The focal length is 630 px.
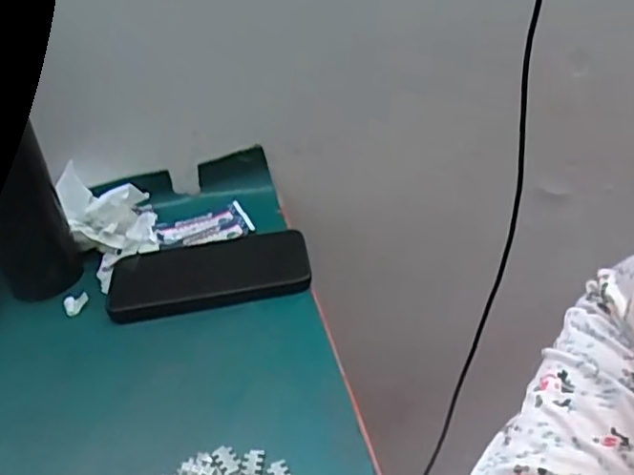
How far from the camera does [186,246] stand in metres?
0.556

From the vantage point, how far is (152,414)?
420mm

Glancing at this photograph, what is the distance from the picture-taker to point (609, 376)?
0.869 ft

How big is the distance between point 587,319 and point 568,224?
0.488m

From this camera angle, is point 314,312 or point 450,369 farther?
point 450,369

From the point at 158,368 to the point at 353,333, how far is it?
17.84 inches

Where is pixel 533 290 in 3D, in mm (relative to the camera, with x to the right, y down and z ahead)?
(278, 68, 803)

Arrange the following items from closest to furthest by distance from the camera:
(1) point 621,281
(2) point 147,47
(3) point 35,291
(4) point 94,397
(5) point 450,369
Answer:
1. (1) point 621,281
2. (4) point 94,397
3. (3) point 35,291
4. (2) point 147,47
5. (5) point 450,369

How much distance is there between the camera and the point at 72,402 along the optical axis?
438 mm

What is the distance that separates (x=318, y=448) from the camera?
1.233ft

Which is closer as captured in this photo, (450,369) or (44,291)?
(44,291)

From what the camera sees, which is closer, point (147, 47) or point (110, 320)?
point (110, 320)

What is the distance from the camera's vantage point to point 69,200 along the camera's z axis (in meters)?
0.607

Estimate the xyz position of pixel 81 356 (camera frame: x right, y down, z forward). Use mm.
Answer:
(-178, 90, 472)

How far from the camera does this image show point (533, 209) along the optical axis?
72.1cm

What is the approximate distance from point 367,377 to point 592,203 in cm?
38.9

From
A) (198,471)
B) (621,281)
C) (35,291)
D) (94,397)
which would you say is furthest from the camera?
(35,291)

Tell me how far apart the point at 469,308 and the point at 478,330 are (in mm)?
41

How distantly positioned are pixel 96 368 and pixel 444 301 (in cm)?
48.6

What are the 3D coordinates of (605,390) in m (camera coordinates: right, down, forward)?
(0.121, 0.064, 0.262)

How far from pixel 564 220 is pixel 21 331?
588 millimetres

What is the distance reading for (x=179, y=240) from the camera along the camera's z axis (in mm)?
581

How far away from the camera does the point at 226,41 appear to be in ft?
1.816
